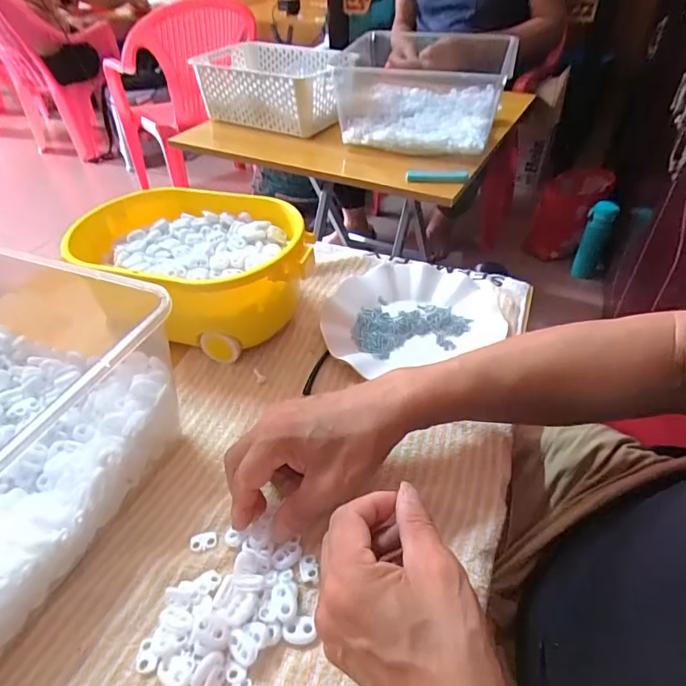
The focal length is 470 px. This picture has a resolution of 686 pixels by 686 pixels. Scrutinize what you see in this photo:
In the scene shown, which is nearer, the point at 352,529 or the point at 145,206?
the point at 352,529

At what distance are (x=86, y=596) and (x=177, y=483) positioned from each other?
94mm

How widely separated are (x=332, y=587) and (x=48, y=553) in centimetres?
18.7

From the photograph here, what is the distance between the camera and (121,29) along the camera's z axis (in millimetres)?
2059

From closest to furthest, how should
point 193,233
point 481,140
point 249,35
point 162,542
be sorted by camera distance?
point 162,542 → point 193,233 → point 481,140 → point 249,35

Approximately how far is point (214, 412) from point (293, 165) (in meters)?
0.560

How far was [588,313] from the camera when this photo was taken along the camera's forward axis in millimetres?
1353

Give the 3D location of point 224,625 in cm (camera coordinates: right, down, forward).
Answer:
(-7.3, 17.4, 28.9)

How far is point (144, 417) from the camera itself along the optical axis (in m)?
0.339

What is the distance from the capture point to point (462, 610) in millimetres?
221

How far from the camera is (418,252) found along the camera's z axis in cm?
140.4

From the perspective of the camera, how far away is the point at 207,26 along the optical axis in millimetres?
1379

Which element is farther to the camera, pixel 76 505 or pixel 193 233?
pixel 193 233

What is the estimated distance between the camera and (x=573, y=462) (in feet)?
1.391

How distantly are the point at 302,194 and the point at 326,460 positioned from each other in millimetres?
1414

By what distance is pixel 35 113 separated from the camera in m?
2.272

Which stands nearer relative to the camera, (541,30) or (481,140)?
(481,140)

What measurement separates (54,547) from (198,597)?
9.5cm

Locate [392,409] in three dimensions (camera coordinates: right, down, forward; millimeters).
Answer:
(34, 45, 321)

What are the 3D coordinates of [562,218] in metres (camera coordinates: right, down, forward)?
(0.676, -0.383, 1.446)

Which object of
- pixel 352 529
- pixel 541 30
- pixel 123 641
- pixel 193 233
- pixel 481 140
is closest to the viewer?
pixel 352 529

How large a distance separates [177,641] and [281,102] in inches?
34.53

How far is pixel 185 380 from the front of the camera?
459mm
